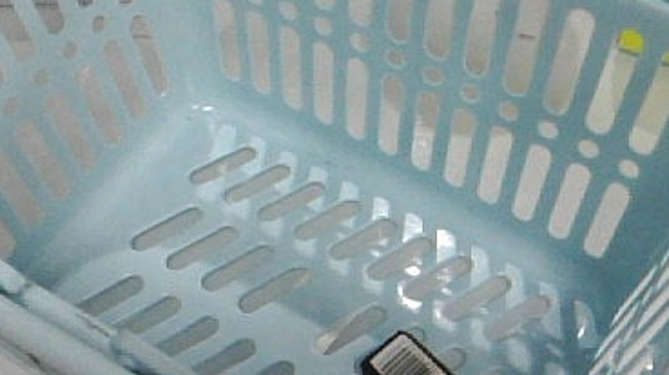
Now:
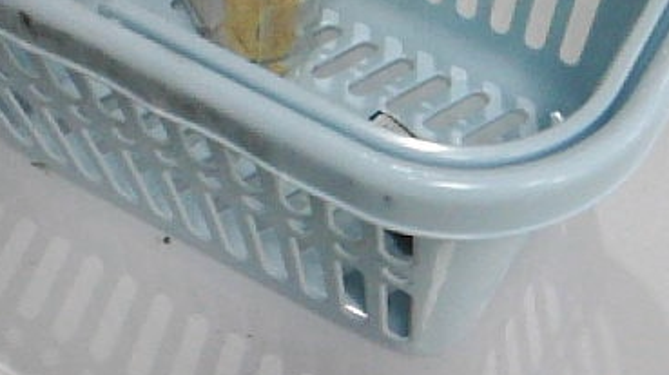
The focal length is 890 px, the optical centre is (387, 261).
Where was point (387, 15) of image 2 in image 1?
[407, 188]
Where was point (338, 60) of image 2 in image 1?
[356, 238]
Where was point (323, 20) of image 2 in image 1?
[342, 194]
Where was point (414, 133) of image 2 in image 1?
[433, 322]
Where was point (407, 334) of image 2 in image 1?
out of view
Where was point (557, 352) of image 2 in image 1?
out of view
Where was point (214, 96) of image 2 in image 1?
out of view
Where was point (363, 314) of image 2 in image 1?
out of view
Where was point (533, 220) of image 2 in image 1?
out of view
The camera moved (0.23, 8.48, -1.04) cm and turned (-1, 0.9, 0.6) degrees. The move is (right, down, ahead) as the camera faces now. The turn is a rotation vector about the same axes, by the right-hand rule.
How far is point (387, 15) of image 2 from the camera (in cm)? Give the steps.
In image 1: (407, 188)
Lens distortion: small
With the camera's turn undone = (407, 188) rotated by (1, -0.9, -0.6) degrees = (392, 172)
Shift in y = 172 - 15 = 157 px
Pixels from centre = 172 - 261 = -89 px
Depth = (focal length · move down - pixels from centre · move ahead) / shift = (890 · 8.48 - (-89) · (-1.04)) / 157 = (7547.2 - 92.56) / 157 = 7454.64 / 157 = 47.5 cm
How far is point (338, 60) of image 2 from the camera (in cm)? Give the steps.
In image 1: (356, 238)
Lens distortion: small
With the camera's turn undone = (356, 238) rotated by (1, -0.9, -0.6) degrees = (342, 223)
Shift in y = 223 - 60 = 163 px
Pixels from centre = 223 - 261 = -38 px
Depth = (focal length · move down - pixels from centre · move ahead) / shift = (890 · 8.48 - (-38) · (-1.04)) / 163 = (7547.2 - 39.52) / 163 = 7507.68 / 163 = 46.1 cm
